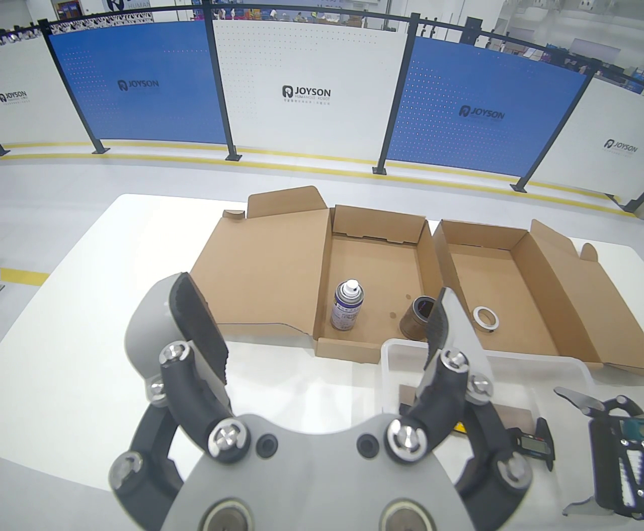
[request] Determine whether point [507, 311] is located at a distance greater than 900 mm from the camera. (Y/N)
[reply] N
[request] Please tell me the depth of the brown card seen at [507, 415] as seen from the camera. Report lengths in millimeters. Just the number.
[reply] 354
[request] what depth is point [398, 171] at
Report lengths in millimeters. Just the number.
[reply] 2384
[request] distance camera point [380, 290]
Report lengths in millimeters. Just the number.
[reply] 484
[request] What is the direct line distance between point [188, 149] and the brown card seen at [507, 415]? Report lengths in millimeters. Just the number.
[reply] 3032
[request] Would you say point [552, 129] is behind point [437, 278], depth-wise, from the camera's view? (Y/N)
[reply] Y
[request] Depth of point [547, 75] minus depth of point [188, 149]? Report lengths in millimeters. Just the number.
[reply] -763
